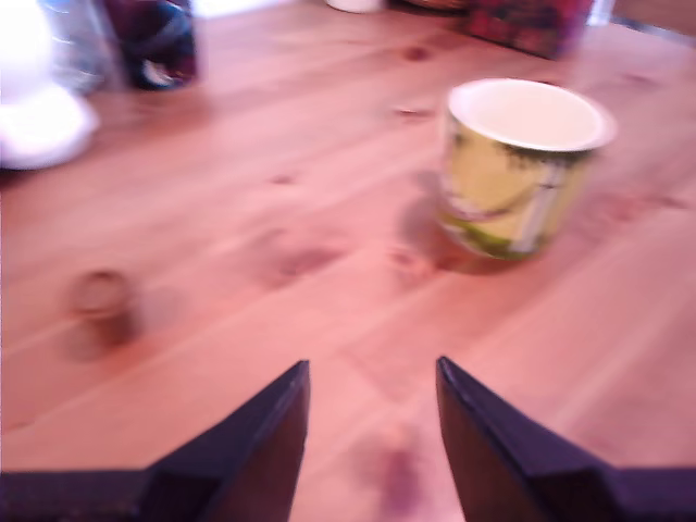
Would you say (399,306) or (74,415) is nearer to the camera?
(74,415)

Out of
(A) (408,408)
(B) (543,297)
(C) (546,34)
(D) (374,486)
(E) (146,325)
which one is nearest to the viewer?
(D) (374,486)

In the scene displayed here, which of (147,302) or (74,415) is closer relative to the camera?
(74,415)

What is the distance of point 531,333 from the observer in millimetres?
261

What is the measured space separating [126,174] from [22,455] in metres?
0.204

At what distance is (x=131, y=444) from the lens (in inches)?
8.20

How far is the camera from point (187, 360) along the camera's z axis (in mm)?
239

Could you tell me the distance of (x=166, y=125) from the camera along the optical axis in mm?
397

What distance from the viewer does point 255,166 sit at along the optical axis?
1.185ft

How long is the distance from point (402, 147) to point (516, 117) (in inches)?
4.09

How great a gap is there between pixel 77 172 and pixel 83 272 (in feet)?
0.345

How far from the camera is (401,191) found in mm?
348

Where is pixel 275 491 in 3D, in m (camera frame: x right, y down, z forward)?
(-0.015, 0.044, 0.095)

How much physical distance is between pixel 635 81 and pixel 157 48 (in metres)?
0.466

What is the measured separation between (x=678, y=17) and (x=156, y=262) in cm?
79.2

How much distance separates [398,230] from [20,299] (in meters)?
0.218

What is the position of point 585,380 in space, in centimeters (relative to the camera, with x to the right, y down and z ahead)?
(11.4, 5.6, 24.1)

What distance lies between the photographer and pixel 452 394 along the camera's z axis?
10.6cm

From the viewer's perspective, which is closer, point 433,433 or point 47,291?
point 433,433

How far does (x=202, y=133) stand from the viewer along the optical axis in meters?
0.392

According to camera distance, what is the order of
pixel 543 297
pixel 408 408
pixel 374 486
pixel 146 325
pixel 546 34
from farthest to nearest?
1. pixel 546 34
2. pixel 543 297
3. pixel 146 325
4. pixel 408 408
5. pixel 374 486

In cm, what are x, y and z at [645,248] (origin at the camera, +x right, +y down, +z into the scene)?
(18.8, -1.1, 31.5)

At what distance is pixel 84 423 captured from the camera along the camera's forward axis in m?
0.214
